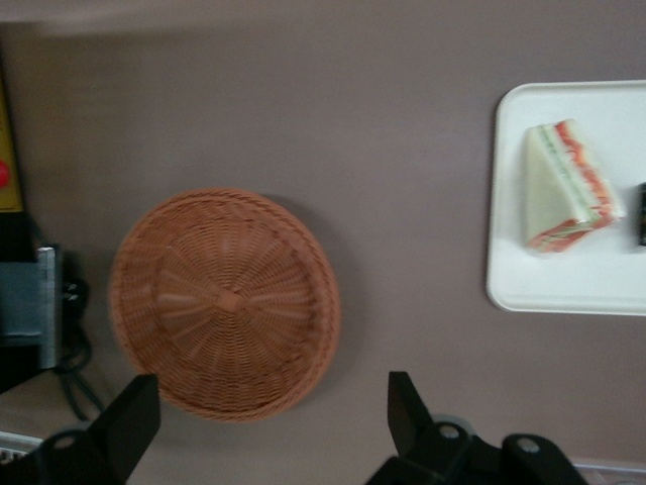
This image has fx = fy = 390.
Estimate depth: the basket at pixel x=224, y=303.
520mm
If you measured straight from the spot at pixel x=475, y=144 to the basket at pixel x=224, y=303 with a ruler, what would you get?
375mm
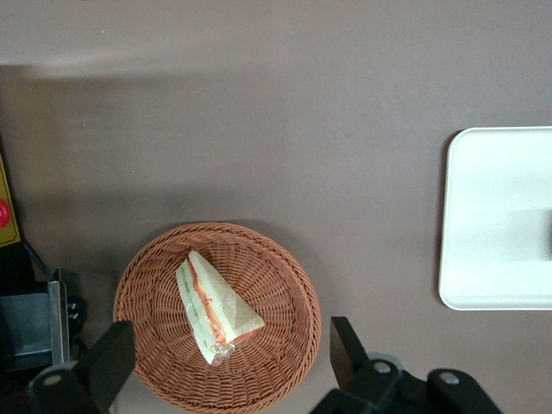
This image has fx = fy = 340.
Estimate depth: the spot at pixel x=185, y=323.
510mm
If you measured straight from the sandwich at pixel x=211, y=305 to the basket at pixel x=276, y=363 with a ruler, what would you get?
168mm
